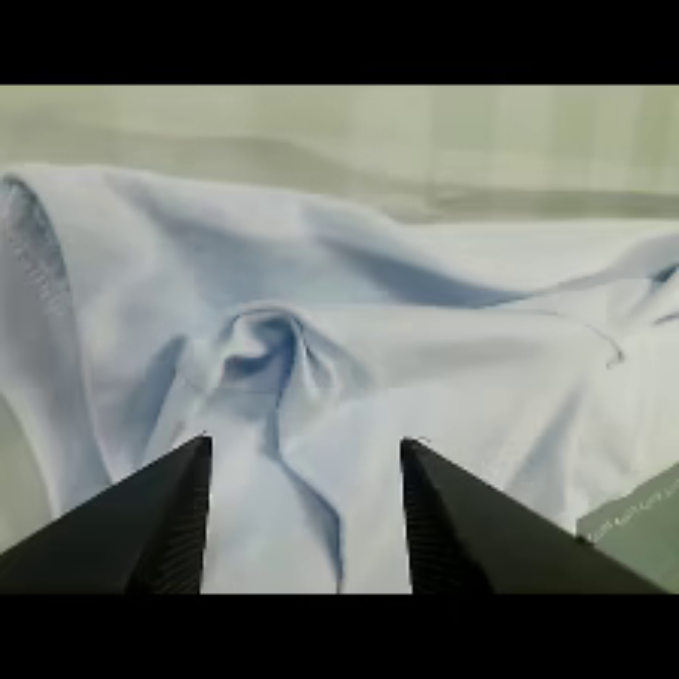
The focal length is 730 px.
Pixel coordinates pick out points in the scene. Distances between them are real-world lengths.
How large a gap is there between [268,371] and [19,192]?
90mm

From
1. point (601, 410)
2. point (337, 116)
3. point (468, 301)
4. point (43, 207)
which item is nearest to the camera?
point (43, 207)

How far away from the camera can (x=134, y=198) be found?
18.8 centimetres

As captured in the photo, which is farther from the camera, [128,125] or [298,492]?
[298,492]

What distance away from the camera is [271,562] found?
242mm

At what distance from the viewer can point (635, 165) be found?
1.220 feet

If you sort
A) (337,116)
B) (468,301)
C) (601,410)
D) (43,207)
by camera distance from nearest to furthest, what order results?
1. (43,207)
2. (337,116)
3. (468,301)
4. (601,410)

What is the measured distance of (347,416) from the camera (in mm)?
255

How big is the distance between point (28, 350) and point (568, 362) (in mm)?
263

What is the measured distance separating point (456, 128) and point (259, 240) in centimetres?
10.2

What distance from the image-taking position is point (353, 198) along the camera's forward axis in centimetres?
24.1

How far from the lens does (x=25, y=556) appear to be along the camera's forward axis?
0.074 metres

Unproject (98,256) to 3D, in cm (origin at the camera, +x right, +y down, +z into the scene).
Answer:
(-5.4, -2.4, 18.2)

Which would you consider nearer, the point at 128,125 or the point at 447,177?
the point at 128,125

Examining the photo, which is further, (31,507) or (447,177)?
(447,177)

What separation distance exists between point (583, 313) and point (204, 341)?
0.224 m

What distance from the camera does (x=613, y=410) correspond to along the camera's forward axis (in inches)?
15.70

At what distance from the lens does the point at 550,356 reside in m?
0.341

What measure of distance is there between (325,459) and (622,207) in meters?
0.225

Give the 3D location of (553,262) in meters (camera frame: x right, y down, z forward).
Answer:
(0.108, -0.041, 0.332)

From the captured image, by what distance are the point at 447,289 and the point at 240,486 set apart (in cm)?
11.4

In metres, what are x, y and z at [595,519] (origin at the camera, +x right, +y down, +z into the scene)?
(0.163, 0.098, 0.424)

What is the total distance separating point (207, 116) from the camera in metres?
0.200
